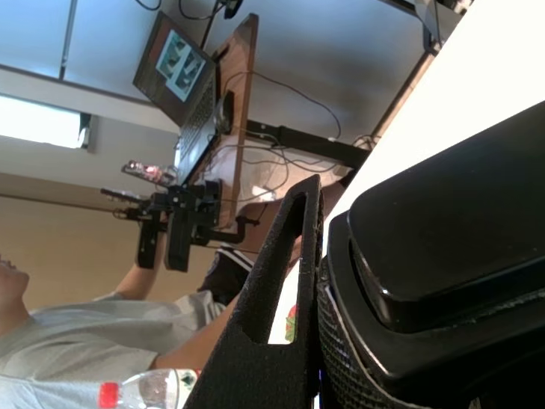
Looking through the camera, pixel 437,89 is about 1.4 ft away.
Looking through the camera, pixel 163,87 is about 5.1 ft away.
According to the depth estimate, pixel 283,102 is 6.2 ft from the camera.
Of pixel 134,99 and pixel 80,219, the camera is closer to pixel 134,99.
